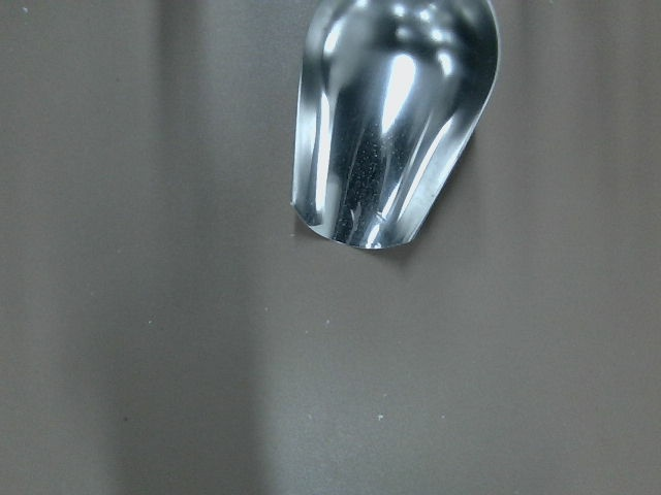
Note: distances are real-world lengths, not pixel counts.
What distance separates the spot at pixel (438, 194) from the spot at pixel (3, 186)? roughly 9.7 inches
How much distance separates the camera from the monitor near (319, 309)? No monitor in view, so I can't say.
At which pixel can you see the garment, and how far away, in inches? I can't see the garment here.
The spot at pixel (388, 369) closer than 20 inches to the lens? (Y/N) Y
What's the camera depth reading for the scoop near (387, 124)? roughly 10.0 inches
